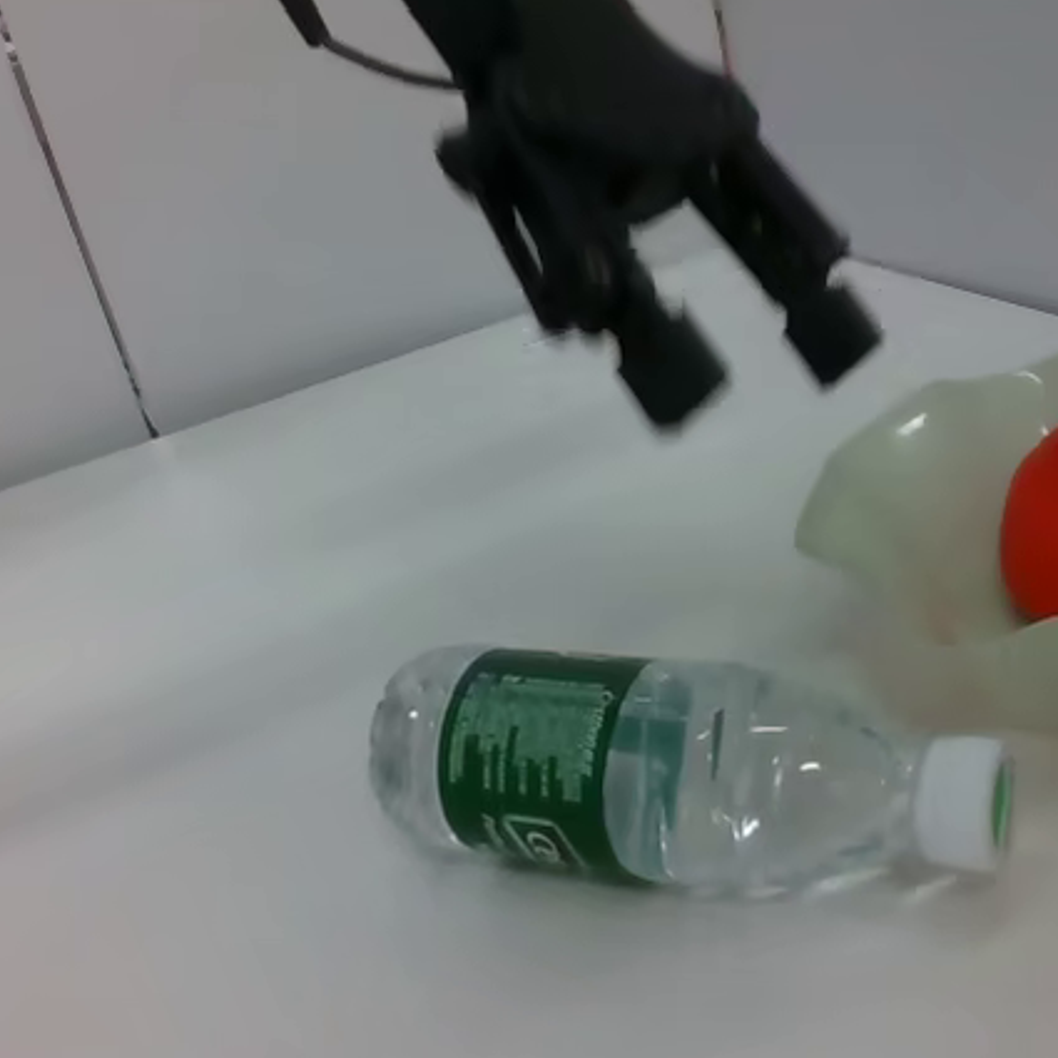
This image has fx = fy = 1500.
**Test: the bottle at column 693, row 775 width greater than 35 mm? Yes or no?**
Yes

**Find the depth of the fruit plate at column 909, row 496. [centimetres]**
About 52.9 cm

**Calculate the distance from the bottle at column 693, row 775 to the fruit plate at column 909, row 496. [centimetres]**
About 17.7 cm

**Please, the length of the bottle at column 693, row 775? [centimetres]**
About 18.0 cm

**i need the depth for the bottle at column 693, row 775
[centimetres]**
About 39.2 cm

